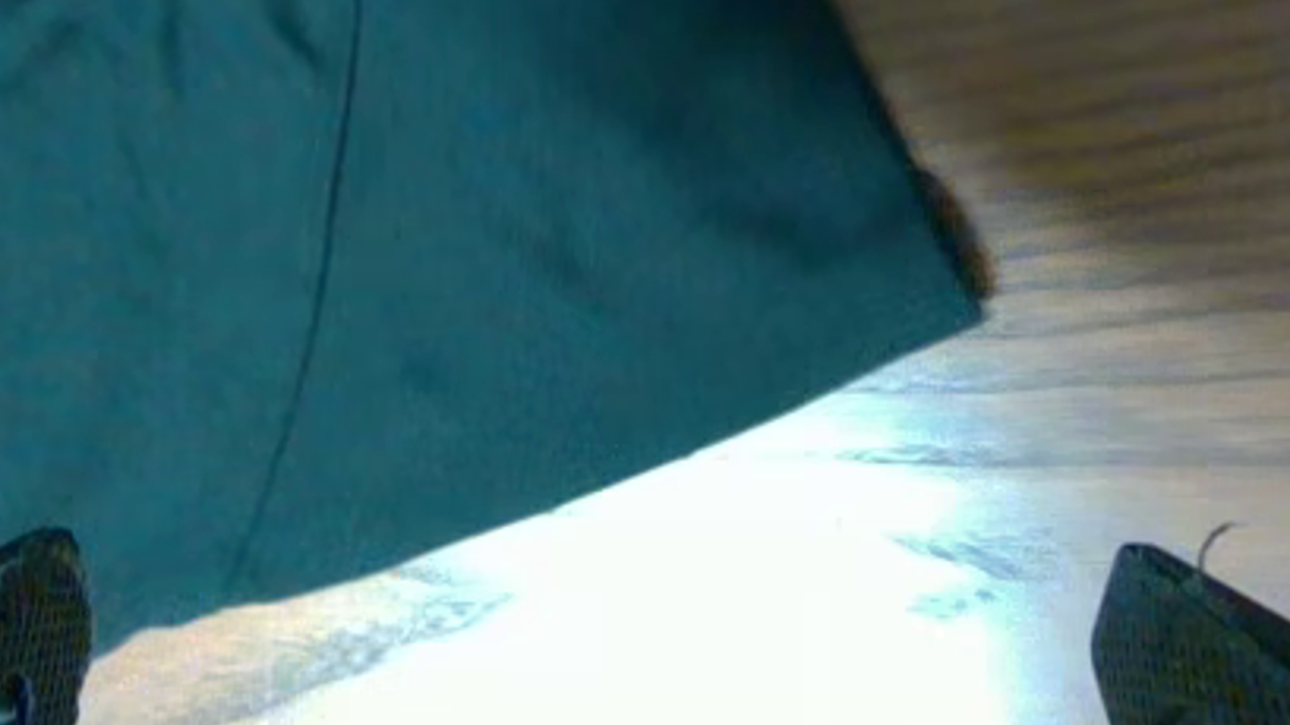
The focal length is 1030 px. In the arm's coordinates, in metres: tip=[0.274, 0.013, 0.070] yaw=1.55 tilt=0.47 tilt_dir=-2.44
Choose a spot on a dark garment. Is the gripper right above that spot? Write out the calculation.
Dark garment: at (257, 184)
Going straight down, the gripper lands at: (752, 418)
Offset right in the picture ≈ -0.098 m
Offset up in the picture ≈ 0.038 m
Picture right, in the arm's axes = (cos(yaw), sin(yaw)) = (cos(1.55), sin(1.55)) = (0.021, 1.000)
Picture up, in the arm's axes = (-sin(yaw), cos(yaw)) = (-1.000, 0.021)
Move = offset right * picture right + offset up * picture up = -0.098 * (0.021, 1.000) + 0.038 * (-1.000, 0.021) = (-0.040, -0.097) m
New position = tip + move = (0.274, 0.013) + (-0.040, -0.097) = (0.234, -0.084) m
Distance to move = sqrt((-0.040)^2 + (-0.097)^2) = 0.105 m
Lined up (within 0.02 m)? 0.105 >= 0.02, so no
